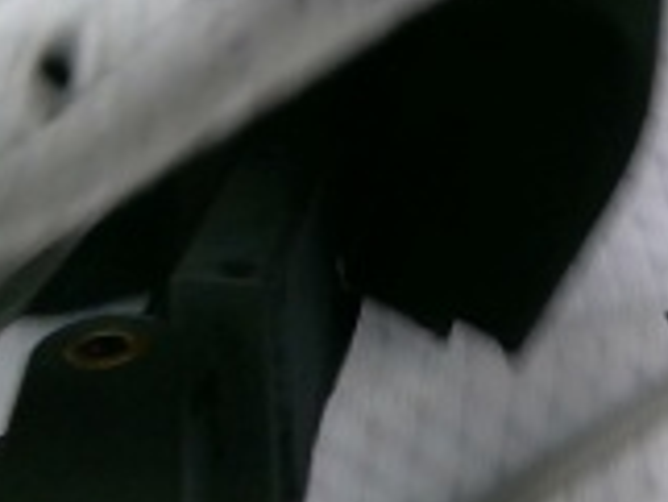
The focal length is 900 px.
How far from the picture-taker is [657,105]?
0.161 meters

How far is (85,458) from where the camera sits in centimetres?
5.9

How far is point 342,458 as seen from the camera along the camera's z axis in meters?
0.138

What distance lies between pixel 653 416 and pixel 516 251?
40 millimetres

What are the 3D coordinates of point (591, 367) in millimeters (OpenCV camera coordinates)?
(41, 18, 140)

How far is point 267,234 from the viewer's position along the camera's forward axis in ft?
0.258

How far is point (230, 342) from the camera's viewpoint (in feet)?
0.240

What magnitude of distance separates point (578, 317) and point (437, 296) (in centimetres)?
3.3

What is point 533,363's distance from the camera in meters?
0.141

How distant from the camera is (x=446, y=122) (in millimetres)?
110

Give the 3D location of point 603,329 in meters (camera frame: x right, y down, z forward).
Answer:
(0.044, 0.013, 0.143)

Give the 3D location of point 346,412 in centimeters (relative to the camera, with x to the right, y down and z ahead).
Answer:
(0.2, 2.4, 13.8)

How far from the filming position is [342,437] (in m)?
0.139

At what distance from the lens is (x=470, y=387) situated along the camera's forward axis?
138 mm
